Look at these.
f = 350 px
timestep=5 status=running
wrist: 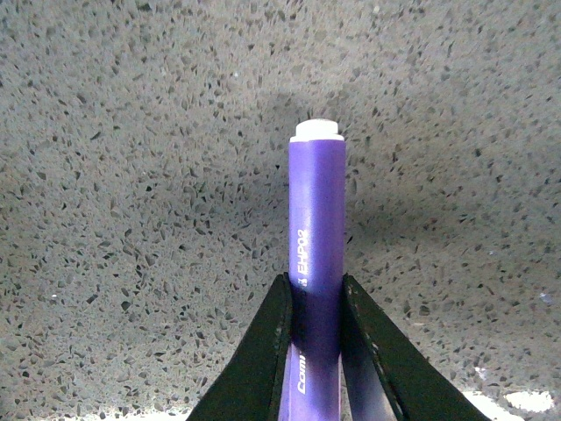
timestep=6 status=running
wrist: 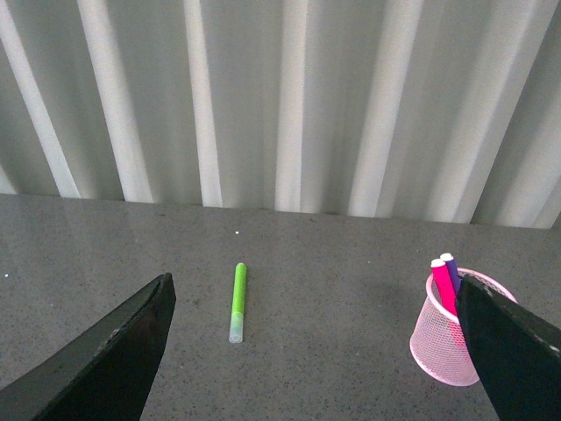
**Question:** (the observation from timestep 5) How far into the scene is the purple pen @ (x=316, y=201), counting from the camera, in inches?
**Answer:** 3.4 in

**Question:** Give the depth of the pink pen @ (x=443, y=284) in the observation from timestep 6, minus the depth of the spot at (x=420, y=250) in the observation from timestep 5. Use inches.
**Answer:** 10.2 in

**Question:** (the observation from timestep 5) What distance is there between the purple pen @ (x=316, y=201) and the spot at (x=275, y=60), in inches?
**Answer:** 2.0 in

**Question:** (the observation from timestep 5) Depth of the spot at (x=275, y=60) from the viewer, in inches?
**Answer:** 4.3 in

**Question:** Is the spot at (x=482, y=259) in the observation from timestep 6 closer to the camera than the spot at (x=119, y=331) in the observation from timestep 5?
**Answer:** no

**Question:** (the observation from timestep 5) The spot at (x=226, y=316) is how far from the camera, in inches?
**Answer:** 4.4 in

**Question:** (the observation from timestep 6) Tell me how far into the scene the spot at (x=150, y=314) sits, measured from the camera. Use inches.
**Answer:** 3.3 in

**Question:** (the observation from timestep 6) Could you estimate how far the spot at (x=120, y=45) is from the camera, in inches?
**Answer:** 20.8 in

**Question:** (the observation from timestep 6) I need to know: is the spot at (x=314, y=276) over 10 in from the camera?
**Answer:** yes

